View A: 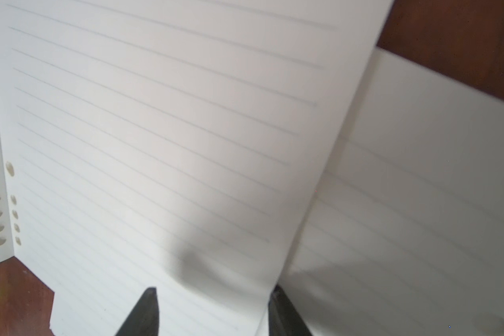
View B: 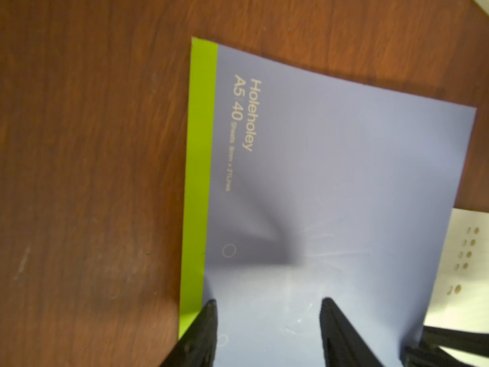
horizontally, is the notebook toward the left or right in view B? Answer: right
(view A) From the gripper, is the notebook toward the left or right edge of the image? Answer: left
